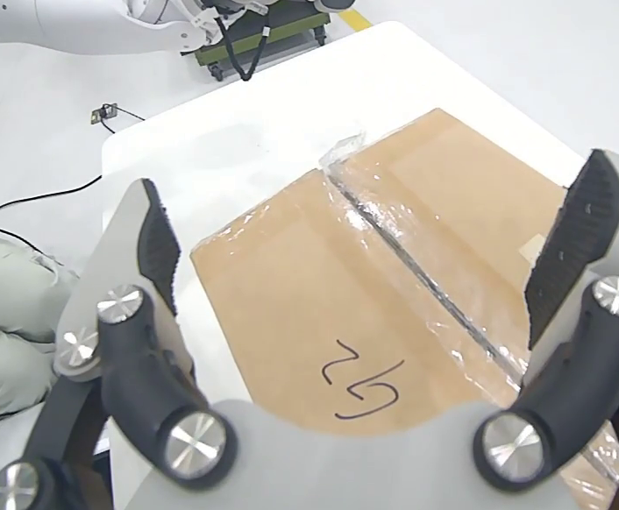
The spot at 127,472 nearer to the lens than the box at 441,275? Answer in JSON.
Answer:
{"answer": false}
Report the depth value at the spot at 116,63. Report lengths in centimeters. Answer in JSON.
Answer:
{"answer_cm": 225.3}
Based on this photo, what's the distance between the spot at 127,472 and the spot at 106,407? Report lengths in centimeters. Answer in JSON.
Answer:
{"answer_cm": 40.8}
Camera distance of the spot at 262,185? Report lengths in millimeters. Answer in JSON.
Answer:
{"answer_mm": 590}
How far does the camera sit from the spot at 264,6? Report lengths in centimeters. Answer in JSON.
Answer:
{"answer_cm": 39.2}
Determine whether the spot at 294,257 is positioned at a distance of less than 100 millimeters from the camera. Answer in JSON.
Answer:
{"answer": false}
